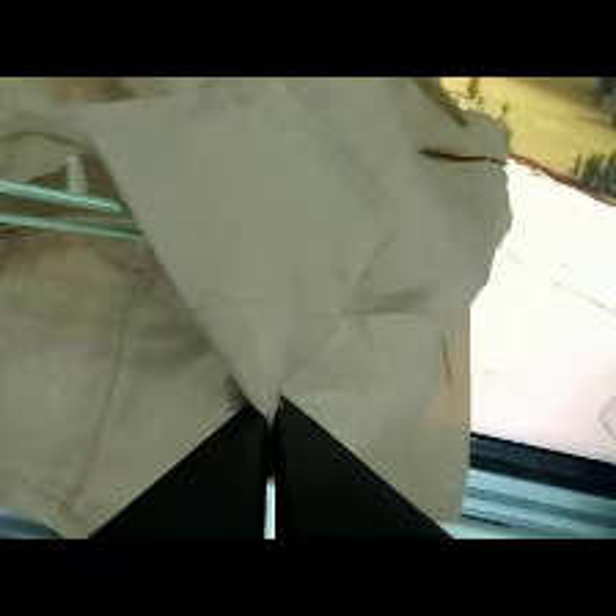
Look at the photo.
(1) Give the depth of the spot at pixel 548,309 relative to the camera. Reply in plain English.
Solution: Roughly 44.6 cm from the viewpoint.
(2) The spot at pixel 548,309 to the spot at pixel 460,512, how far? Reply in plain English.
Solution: It's about 16.6 cm.
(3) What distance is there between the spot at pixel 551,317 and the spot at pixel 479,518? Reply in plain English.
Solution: It's about 16.3 cm.
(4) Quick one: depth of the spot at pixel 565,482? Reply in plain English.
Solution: Looks like 47.5 cm.
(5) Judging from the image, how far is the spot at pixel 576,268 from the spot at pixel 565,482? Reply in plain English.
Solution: approx 16.2 cm
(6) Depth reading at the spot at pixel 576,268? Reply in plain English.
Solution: Depth: 43.8 cm.
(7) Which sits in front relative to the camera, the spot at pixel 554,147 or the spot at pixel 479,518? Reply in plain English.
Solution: Looks like the spot at pixel 554,147.
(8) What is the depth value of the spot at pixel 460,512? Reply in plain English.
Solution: The spot at pixel 460,512 sits about 48.1 cm away.
